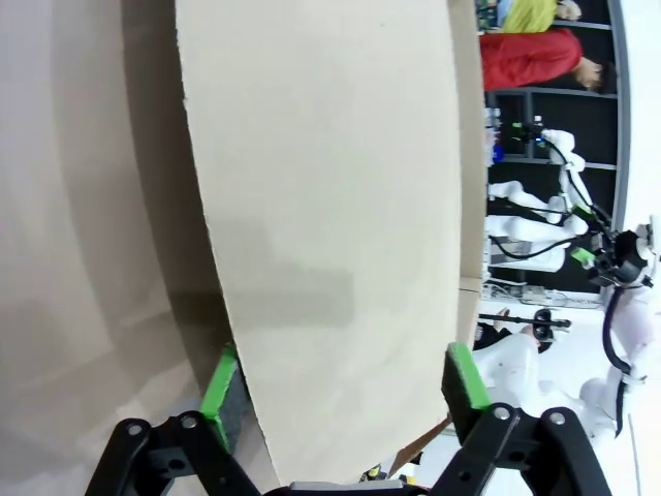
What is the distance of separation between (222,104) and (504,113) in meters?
4.930

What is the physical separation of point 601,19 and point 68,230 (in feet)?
16.387

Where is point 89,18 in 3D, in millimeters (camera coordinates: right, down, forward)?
(-83, -82, 91)

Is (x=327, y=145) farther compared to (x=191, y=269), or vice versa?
(x=191, y=269)

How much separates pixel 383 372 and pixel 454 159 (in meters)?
0.112

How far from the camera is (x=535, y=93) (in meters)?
3.688

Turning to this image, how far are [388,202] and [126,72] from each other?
0.384 feet

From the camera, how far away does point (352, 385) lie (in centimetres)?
17.2

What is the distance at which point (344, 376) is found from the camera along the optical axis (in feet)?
0.546

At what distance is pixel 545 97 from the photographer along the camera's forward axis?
3.636m

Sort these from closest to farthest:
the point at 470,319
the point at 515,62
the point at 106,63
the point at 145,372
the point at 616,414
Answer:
the point at 106,63 → the point at 145,372 → the point at 470,319 → the point at 616,414 → the point at 515,62

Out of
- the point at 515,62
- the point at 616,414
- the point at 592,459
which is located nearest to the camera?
the point at 592,459

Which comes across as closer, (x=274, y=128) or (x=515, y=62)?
(x=274, y=128)

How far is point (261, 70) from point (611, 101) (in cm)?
480.7

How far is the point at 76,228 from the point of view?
0.103 metres

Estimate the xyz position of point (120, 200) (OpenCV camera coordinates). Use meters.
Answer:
(-0.075, -0.019, 0.119)

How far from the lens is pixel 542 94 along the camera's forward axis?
3.644 meters

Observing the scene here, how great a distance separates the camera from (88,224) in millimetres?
107

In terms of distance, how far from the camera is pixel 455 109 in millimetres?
168

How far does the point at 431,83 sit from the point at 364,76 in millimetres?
39

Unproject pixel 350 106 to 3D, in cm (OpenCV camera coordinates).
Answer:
(0.8, -5.5, 13.4)

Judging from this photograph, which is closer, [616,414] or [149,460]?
[149,460]

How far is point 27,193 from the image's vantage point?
0.280 feet
